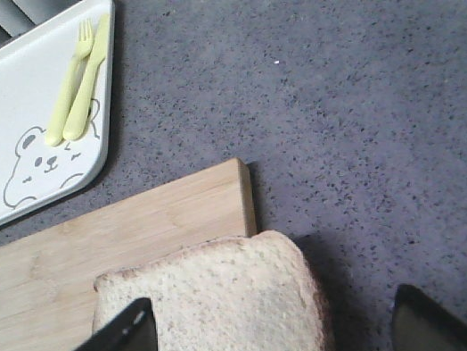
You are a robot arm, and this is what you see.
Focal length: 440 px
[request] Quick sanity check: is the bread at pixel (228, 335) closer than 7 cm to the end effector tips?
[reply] no
